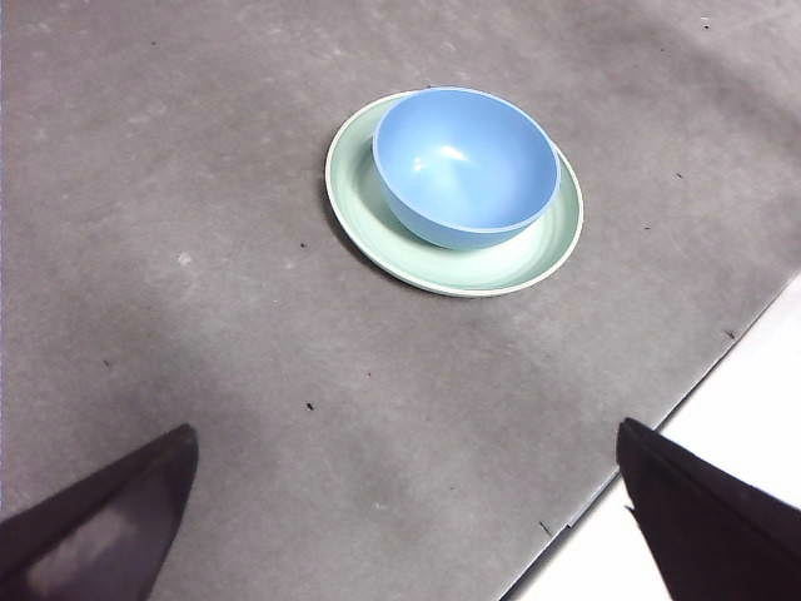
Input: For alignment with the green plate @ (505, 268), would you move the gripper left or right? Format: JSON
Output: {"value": "right"}
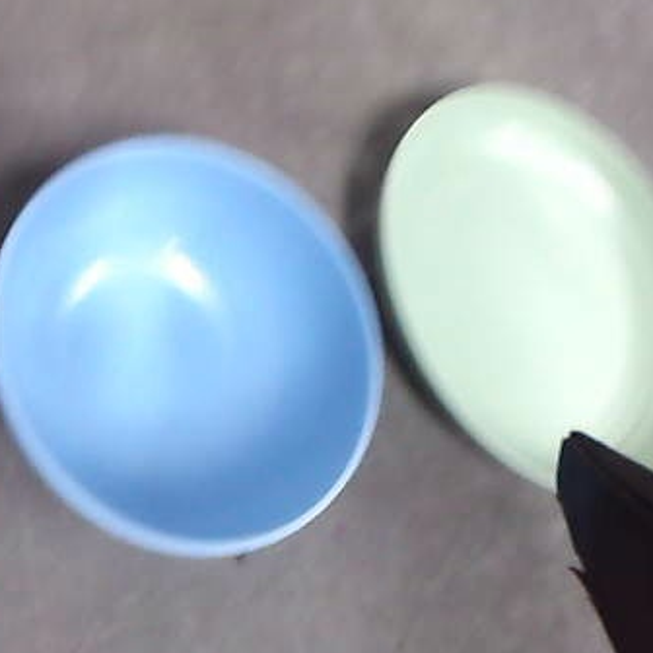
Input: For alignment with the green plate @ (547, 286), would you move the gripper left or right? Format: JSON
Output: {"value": "right"}
